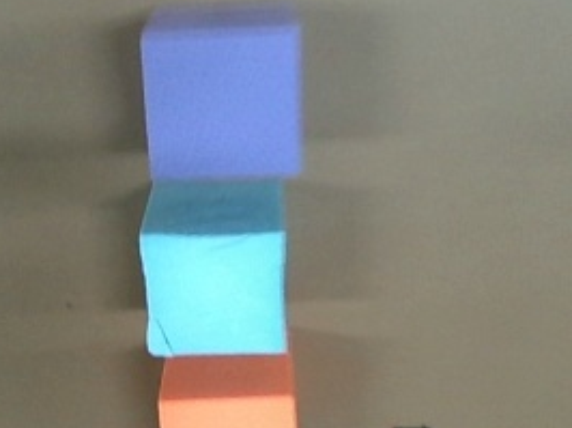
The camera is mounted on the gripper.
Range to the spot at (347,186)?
40.0 cm
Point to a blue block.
(216,263)
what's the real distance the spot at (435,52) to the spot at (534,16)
4.5 cm
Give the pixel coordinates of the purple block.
(222,93)
